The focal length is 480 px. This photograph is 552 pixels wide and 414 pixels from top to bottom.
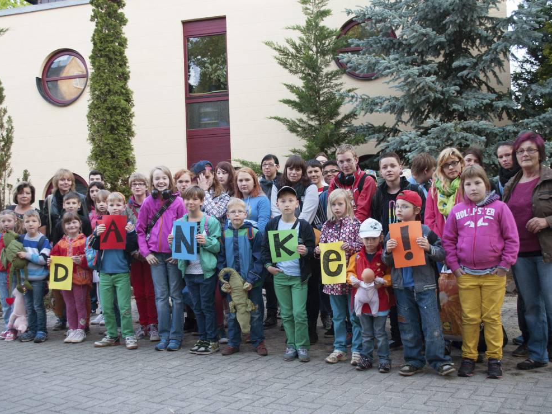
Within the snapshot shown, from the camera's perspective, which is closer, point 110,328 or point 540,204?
point 540,204

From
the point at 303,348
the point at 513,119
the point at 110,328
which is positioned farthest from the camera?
the point at 513,119

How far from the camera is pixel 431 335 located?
4444 mm

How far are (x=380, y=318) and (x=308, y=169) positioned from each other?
251cm

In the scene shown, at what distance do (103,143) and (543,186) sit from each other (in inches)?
373

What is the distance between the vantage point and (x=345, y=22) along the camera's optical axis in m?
11.9

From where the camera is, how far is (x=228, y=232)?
564 cm

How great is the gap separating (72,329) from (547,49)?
10.0m

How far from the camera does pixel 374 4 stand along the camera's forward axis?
31.8 feet

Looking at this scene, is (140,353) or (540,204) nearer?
(540,204)

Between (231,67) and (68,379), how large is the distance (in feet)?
31.4

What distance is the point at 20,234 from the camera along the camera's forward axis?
6.99 meters

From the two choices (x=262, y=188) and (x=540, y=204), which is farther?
(x=262, y=188)

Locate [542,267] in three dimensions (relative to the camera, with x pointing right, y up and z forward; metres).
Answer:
(2.56, -0.58, 4.63)

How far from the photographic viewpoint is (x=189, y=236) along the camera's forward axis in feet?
18.1

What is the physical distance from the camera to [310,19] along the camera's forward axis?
1052 cm

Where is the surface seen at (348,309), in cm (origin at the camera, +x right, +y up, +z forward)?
(83, -118, 553)

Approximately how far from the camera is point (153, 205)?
20.0 feet

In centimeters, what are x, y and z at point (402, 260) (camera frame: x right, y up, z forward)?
(117, -50, 446)

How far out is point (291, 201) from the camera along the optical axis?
5387mm

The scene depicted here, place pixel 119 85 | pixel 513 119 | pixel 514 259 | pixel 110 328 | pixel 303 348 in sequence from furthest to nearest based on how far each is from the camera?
pixel 119 85, pixel 513 119, pixel 110 328, pixel 303 348, pixel 514 259

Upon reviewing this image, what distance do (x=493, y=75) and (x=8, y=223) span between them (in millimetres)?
9506

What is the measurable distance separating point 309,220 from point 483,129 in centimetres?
486
